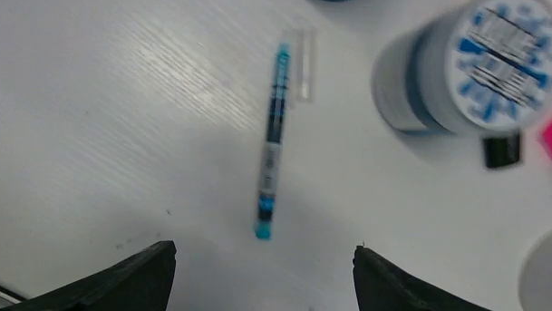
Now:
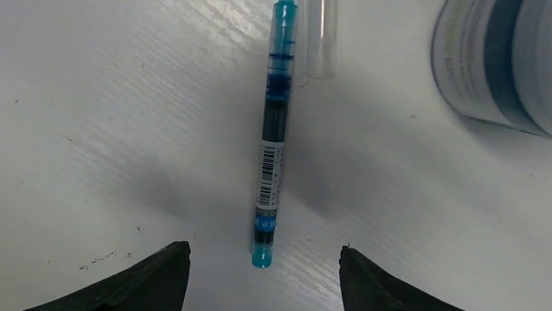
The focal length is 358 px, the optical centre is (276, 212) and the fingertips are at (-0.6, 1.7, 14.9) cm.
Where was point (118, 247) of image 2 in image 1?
[149, 228]
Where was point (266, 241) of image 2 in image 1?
[267, 219]
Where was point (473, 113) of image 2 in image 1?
[403, 126]
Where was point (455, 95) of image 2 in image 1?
[391, 114]
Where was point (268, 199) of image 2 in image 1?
[270, 185]
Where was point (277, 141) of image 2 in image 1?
[278, 143]
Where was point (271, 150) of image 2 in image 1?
[273, 150]
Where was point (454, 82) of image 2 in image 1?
[389, 106]
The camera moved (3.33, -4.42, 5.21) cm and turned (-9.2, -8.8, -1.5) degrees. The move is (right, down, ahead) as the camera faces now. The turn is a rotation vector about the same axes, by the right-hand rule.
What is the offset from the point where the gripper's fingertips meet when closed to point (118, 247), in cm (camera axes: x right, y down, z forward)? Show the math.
In image 1: (149, 228)
Lens distortion: small
Without the rotation = (149, 228) rotated by (9.2, 8.8, 1.5) degrees = (208, 168)
Shift in x = 208 − 118 = 90 px
Pixels from centre = 208 − 276 = -68 px
Depth = (focal length × move right − pixels from centre × move ahead) ÷ shift = (358 × 3.33 − (-68) × 5.21) ÷ 90 = (1192.14 − (-354.28)) ÷ 90 = 1546.42 ÷ 90 = 17.2 cm
Right of the camera = (x − centre x) × depth ÷ focal length = (118 − 276) × 17.2 ÷ 358 = -7.6 cm
Down from the camera = (y − centre y) × depth ÷ focal length = (247 − 212) × 17.2 ÷ 358 = 1.7 cm
From the fingertips = (right, down, depth) − fingertips = (-7.6, 1.7, 17.2) − (-0.6, 1.7, 14.9) = (-7.0, 0.0, 2.3) cm
Between the fingers? no
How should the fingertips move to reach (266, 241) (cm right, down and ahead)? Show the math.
In image 1: (267, 219)
Lens distortion: small
Without the rotation = (267, 219) rotated by (9.2, 8.8, 1.5) degrees = (323, 161)
Shift in y = 161 − 241 = -80 px
Pixels from centre = 161 − 212 = -51 px
Depth = (focal length × move down − pixels from centre × move ahead) ÷ shift = (358 × (-4.42) − (-51) × 5.21) ÷ (-80) = (-1582.36 − (-265.71)) ÷ (-80) = -1316.65 ÷ (-80) = 16.5 cm
Right of the camera = (x − centre x) × depth ÷ focal length = (266 − 276) × 16.5 ÷ 358 = -0.5 cm
Down from the camera = (y − centre y) × depth ÷ focal length = (241 − 212) × 16.5 ÷ 358 = 1.3 cm
From the fingertips = (right, down, depth) − fingertips = (-0.5, 1.3, 16.5) − (-0.6, 1.7, 14.9) = (0.1, -0.4, 1.6) cm
Between the fingers? maybe
